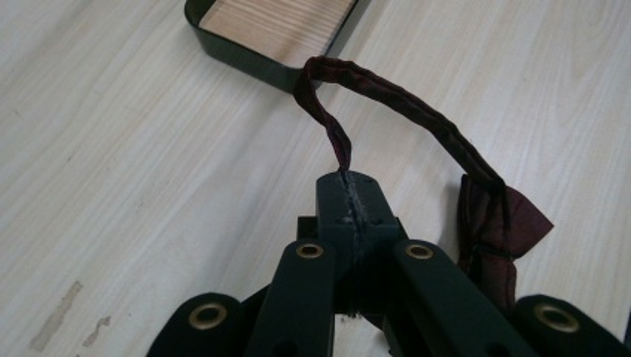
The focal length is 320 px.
Q: Where along the depth axis is the bow near (494, 229), counting from the camera? Use a full sentence.
A: The distance from the camera to the bow near (494, 229) is 7.3 inches.
